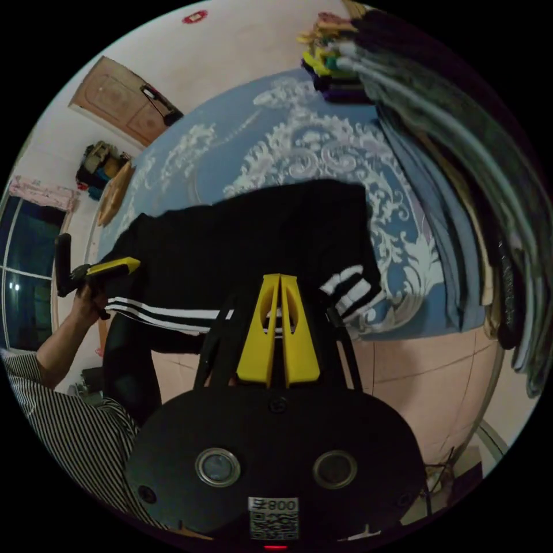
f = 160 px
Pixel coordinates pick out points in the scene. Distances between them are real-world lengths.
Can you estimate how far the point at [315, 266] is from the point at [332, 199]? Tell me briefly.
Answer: Straight line: 16.5 cm.
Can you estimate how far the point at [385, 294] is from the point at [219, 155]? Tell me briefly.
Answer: Straight line: 81.7 cm.
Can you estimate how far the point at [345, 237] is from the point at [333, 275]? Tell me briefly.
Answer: Straight line: 9.2 cm.
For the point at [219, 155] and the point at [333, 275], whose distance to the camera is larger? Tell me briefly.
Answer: My answer is the point at [219, 155].
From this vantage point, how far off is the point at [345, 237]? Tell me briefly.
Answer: It's 33.6 cm away.
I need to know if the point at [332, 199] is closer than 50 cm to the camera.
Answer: Yes
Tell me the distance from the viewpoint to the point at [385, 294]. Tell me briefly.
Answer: About 33.0 cm from the camera.
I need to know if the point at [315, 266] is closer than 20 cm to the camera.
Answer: No
